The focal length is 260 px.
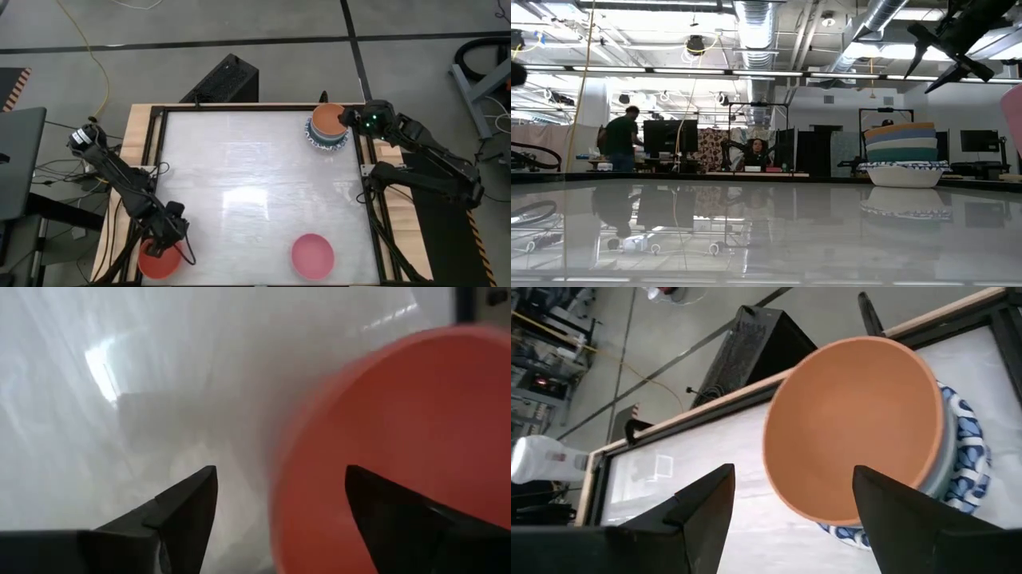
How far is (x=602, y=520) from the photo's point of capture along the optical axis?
2.329 ft

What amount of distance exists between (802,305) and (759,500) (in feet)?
4.402

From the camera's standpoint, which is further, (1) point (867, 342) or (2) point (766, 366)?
(2) point (766, 366)

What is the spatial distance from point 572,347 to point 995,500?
463.1 centimetres

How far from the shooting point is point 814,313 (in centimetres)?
137.6

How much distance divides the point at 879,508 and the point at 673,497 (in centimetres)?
6.4

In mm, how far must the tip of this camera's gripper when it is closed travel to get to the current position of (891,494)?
40

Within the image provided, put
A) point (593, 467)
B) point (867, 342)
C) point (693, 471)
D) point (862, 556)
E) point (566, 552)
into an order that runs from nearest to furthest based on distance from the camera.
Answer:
point (566, 552)
point (867, 342)
point (862, 556)
point (693, 471)
point (593, 467)

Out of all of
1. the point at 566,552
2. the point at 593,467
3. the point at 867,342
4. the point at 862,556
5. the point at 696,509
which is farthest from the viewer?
the point at 593,467

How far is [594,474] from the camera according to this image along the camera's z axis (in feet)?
2.651

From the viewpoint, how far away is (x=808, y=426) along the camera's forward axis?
259mm

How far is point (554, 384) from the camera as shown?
3.656m

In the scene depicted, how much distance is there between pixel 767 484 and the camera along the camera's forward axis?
0.399 metres

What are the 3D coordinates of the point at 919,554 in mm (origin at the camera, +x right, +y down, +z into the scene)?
(38, 31, 66)

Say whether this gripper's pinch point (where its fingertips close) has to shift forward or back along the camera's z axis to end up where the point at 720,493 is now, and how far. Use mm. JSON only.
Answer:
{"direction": "back", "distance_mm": 24}

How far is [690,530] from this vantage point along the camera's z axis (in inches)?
2.47

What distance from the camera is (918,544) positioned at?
0.067 m

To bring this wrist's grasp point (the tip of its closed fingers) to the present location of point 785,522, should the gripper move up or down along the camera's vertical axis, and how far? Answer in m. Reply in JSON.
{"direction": "down", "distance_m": 0.106}

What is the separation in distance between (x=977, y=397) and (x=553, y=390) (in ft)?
15.653

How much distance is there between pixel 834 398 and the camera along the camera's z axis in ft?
0.825

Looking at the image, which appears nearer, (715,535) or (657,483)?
(715,535)

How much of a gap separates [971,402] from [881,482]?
251 mm

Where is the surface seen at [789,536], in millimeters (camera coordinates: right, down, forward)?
(26, 141, 353)

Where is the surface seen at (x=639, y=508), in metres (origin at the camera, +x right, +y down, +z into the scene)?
(-0.310, 0.179, 0.611)

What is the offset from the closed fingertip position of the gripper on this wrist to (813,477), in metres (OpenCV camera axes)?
(0.028, 0.022, 0.133)

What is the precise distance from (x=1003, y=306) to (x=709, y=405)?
449mm

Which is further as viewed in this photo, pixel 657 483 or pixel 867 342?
pixel 657 483
